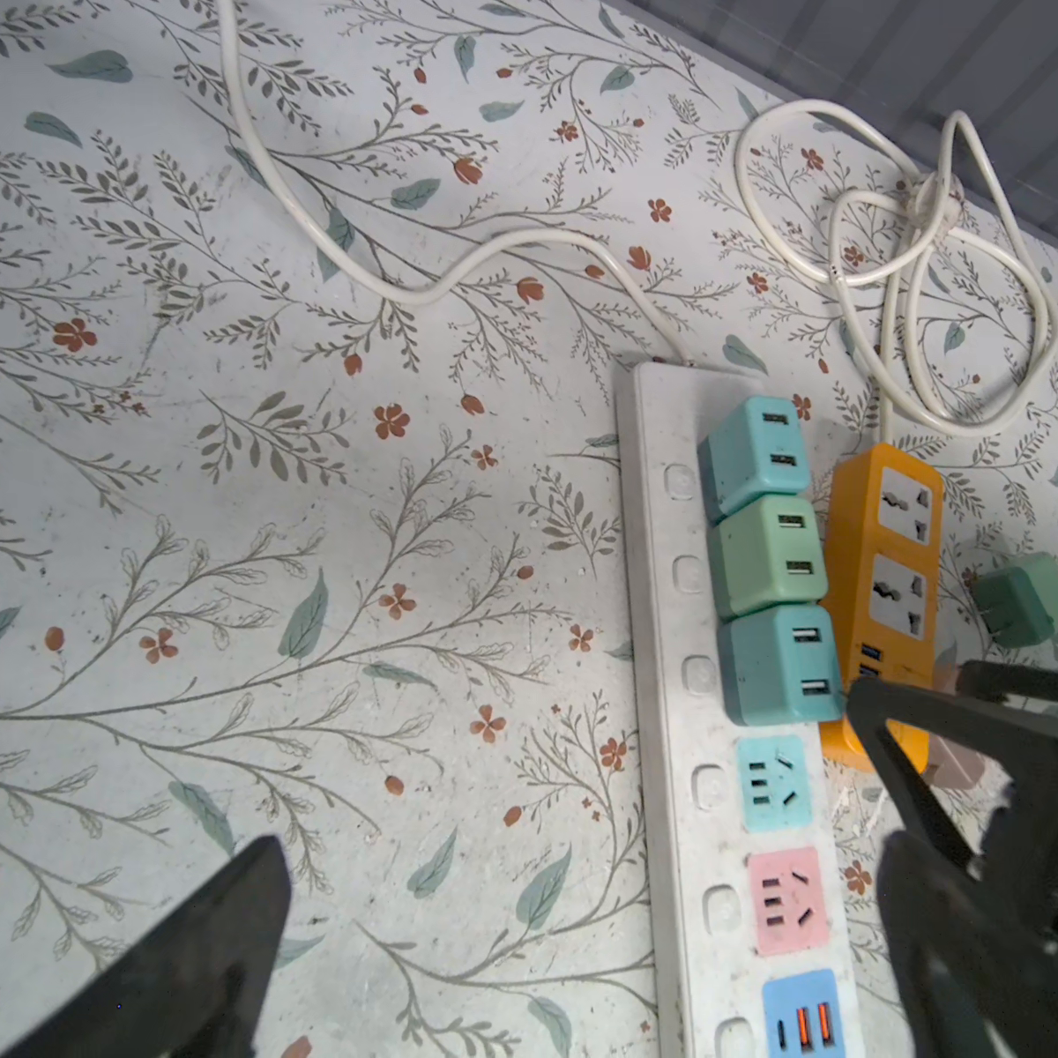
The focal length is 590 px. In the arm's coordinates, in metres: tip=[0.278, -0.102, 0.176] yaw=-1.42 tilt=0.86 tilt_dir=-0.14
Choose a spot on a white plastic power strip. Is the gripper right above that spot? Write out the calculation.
White plastic power strip: pixel (672, 402)
Spot straight below the gripper: (452, 798)
Offset right in the image ≈ 0.090 m
Offset up in the image ≈ 0.168 m
Image right, in the arm's axes = (cos(yaw), sin(yaw)) = (cos(-1.42), sin(-1.42)) = (0.150, -0.989)
Image up, in the arm's axes = (-sin(yaw), cos(yaw)) = (0.989, 0.150)
Move = offset right * image right + offset up * image up = 0.090 * (0.150, -0.989) + 0.168 * (0.989, 0.150) = (0.180, -0.064) m
Goal = tip + move = (0.278, -0.102) + (0.180, -0.064) = (0.458, -0.166) m
Distance to move = sqrt(0.180^2 + (-0.064)^2) = 0.191 m
Lined up (within 0.02 m)? 0.191 >= 0.02, so no
